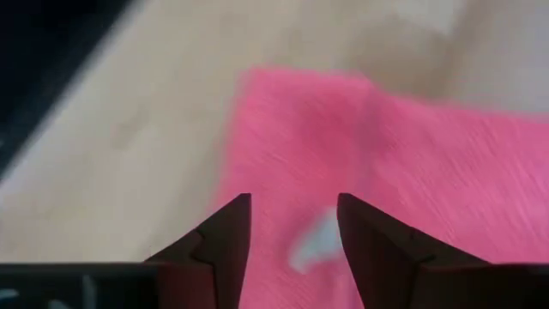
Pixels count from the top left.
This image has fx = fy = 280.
Is the camera more than 10 in away from the surface at (x=238, y=157)?
no
Answer this for the image: the surface at (x=413, y=263) closer to the camera than the surface at (x=43, y=248)?
yes
Guess how far the surface at (x=444, y=147) is from the lens. Use inches.
6.0
Report the depth value at the surface at (x=444, y=68). Use inches.
6.4
Kindly provide the distance between the surface at (x=286, y=139) and the surface at (x=444, y=68). Use inches.
4.1
